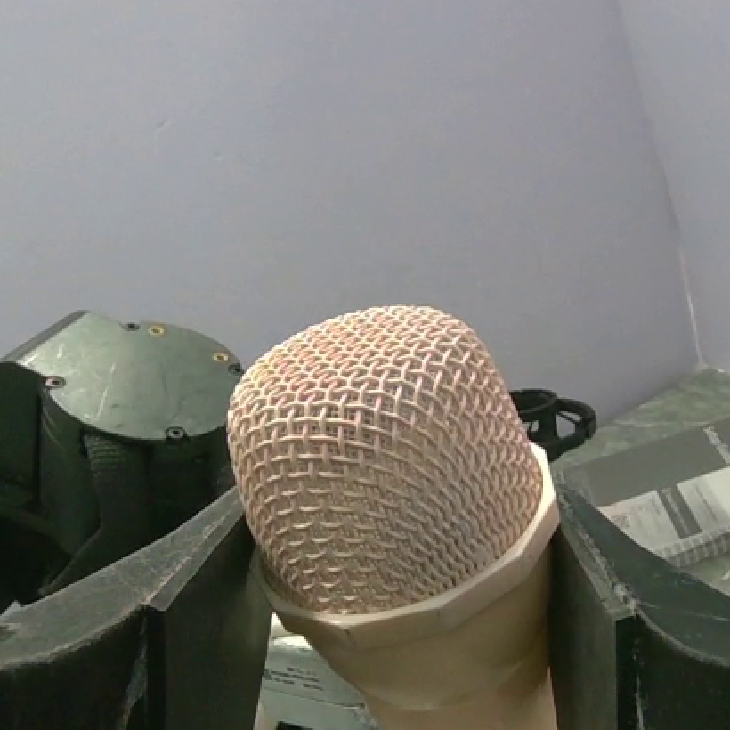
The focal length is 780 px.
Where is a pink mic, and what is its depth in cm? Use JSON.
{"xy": [392, 479], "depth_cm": 10.6}
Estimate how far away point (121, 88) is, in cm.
61.9
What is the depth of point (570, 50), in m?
0.755
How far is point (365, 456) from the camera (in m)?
0.106
